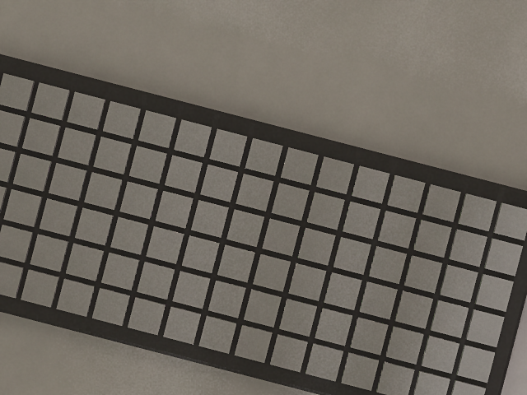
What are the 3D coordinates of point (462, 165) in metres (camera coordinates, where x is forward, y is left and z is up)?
(0.598, -0.106, 0.017)

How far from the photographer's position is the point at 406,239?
581 millimetres

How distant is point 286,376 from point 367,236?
84mm

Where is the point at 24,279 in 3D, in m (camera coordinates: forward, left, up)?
(0.584, 0.124, -0.043)

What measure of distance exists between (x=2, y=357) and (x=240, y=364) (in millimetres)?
128

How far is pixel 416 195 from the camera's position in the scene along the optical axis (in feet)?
1.907

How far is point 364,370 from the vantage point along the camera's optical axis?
0.581 meters

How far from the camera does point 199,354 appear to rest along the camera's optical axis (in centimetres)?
58.4

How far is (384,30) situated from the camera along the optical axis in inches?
23.56

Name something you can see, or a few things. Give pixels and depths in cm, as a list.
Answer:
- keyboard (252,243): 58.1 cm

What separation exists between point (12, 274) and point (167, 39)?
148mm

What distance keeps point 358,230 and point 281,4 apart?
127 millimetres

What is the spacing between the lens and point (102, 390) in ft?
1.963

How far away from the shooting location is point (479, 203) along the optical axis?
1.907 feet

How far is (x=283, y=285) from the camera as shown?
581 mm
